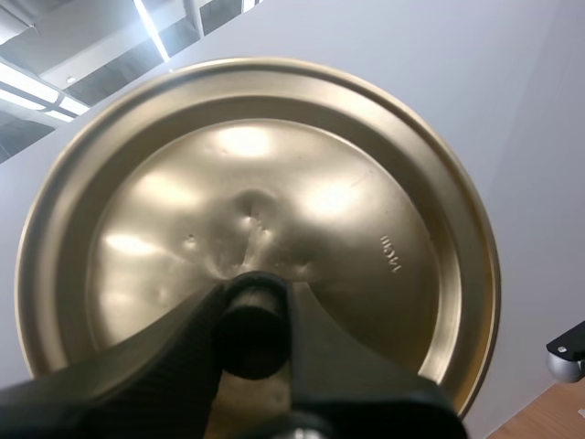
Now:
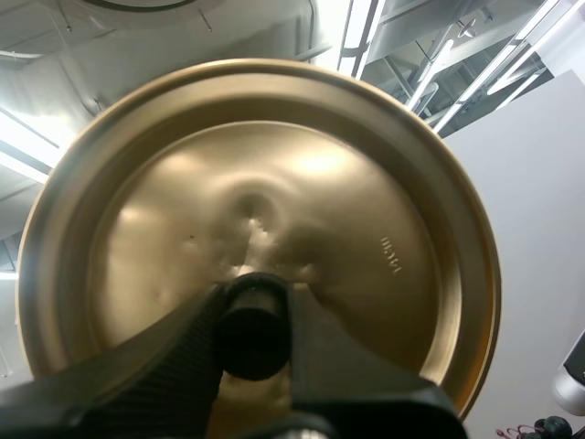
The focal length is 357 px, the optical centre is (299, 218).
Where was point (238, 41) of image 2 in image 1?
out of view
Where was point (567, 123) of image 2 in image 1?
out of view
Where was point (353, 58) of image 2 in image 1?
out of view
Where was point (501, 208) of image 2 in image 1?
[442, 28]
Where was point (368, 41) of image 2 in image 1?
out of view
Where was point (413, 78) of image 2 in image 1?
out of view
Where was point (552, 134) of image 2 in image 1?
out of view
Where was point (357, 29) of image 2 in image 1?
out of view
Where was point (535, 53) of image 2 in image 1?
out of view
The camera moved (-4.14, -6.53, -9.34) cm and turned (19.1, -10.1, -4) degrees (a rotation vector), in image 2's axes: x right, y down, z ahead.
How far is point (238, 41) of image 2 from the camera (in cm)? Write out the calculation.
Match in image 1: out of view, so can't triangulate
Depth by eye ≈ 208.5 cm
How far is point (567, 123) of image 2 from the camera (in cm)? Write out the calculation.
Match in image 1: out of view, so can't triangulate
Depth by eye ≈ 65.6 cm
